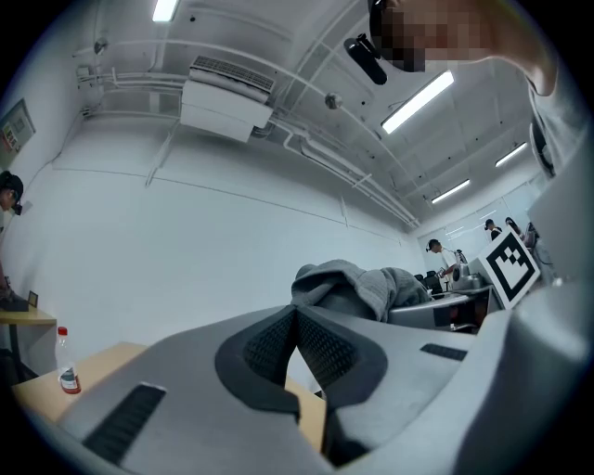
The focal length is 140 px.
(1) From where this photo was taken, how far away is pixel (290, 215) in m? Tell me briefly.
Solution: Pixel (290, 215) sits about 1.72 metres away.
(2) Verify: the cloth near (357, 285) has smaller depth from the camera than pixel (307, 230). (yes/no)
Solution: yes
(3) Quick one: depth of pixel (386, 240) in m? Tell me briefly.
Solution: Depth: 3.08 metres.
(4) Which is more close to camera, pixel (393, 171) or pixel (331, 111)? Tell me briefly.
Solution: Pixel (331, 111) is in front.
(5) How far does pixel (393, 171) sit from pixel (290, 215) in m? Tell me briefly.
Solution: Roughly 3.61 metres in a straight line.
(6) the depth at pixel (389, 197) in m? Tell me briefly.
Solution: That's 2.66 metres.
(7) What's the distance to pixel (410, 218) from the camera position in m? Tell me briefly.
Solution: About 3.70 metres from the camera.
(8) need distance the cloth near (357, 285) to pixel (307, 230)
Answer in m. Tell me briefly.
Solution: ~1.67 metres
